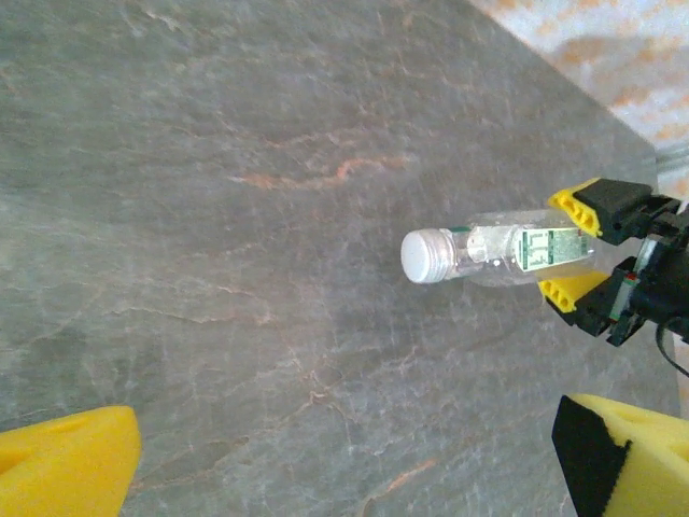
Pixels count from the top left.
Suppose a robot must pull the white-capped bottle at 503,248, not push it, so it lines up with the image centre. Which side of the white-capped bottle at 503,248 should the gripper hold, right or left?
[A] right
[B] left
B

Which side of the frame, right or left, holds the white-capped bottle at 503,248?
[A] right
[B] left
A

